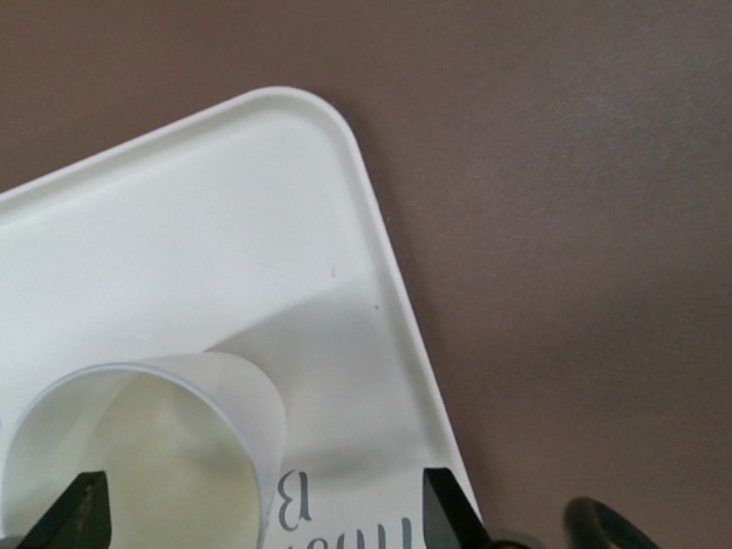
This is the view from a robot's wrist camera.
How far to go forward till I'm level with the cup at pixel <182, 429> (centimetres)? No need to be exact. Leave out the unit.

6

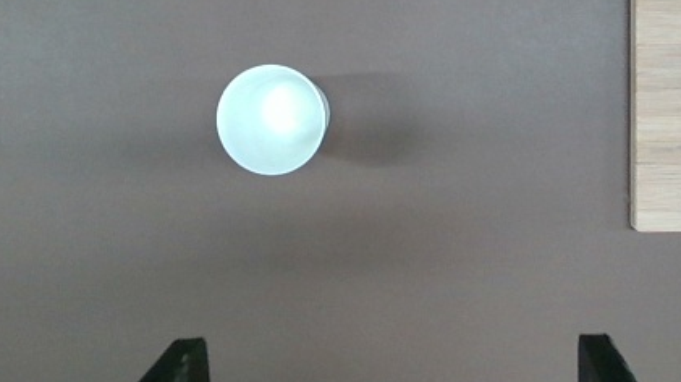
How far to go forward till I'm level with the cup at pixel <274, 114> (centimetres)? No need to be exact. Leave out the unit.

35

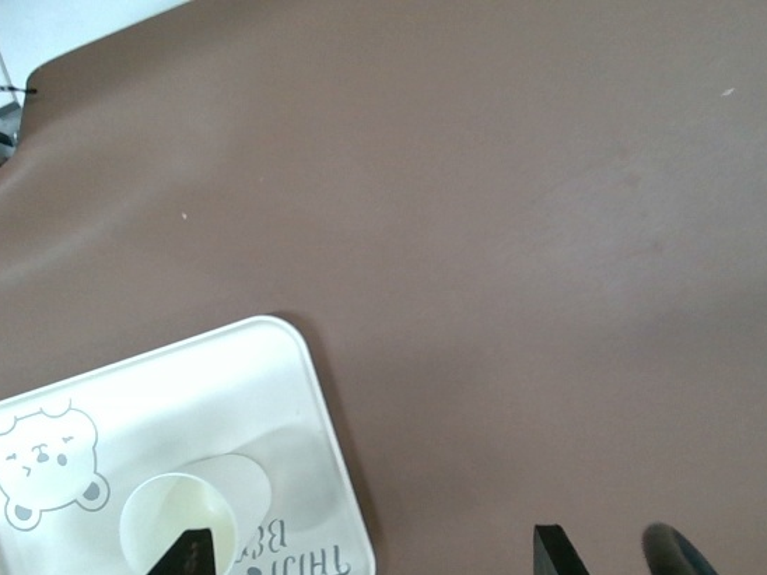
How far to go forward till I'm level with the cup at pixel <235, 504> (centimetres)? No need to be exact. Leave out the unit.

16

